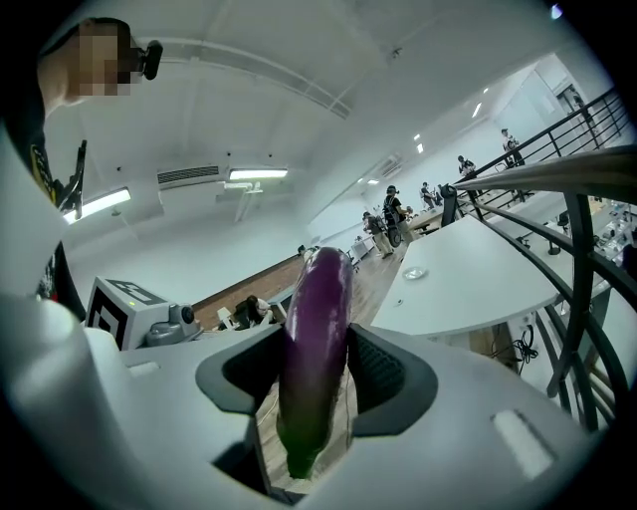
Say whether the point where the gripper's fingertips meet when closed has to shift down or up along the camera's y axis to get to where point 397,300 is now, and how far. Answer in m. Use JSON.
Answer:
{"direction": "down", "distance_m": 0.158}

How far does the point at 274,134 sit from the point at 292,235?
2574 mm

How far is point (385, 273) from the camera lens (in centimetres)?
319.3

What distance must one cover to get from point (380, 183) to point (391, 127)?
14.995ft

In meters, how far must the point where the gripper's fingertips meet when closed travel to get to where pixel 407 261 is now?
1.055

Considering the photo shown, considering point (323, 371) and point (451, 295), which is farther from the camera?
point (451, 295)

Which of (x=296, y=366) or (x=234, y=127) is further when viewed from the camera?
(x=234, y=127)

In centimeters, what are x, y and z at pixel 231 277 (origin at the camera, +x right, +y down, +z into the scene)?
(-185.7, 53.6, 295.8)

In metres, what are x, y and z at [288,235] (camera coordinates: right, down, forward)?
(-0.834, -0.481, 4.181)

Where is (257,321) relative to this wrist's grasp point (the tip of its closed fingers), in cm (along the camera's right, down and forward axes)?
(-102.5, 112.3, 223.3)

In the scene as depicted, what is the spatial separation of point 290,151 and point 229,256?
2.695m

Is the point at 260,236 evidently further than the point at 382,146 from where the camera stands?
Yes

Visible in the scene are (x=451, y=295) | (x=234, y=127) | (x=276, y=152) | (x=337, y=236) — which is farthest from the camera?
(x=337, y=236)

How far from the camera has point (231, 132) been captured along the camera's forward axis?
1.820 meters

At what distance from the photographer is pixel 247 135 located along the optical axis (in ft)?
6.723

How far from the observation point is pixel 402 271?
33.66 inches

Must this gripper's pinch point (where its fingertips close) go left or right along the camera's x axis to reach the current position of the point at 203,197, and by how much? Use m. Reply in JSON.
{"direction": "left", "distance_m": 1.816}

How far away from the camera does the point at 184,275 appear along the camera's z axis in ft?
7.756

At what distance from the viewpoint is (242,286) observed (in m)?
3.097

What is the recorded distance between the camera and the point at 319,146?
3.276 meters

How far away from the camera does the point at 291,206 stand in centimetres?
457.4

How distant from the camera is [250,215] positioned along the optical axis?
11.907 feet

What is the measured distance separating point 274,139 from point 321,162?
1.385m

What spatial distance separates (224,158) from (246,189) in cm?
71.3

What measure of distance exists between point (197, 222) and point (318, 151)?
3315mm

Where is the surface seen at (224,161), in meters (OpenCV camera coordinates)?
(-1.692, -1.649, 2.228)

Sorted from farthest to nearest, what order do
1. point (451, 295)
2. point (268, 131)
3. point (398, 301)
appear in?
point (268, 131)
point (398, 301)
point (451, 295)
